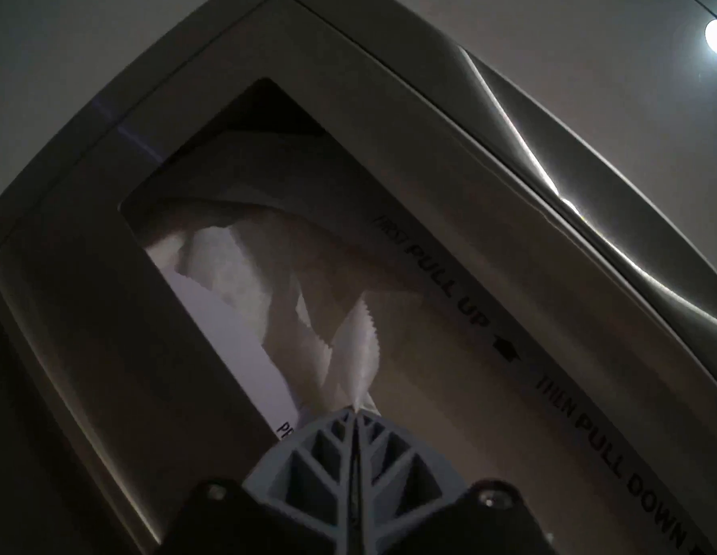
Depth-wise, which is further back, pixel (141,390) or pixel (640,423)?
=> pixel (141,390)
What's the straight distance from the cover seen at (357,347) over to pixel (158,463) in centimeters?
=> 7.7cm
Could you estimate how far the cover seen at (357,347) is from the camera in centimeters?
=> 12.7cm
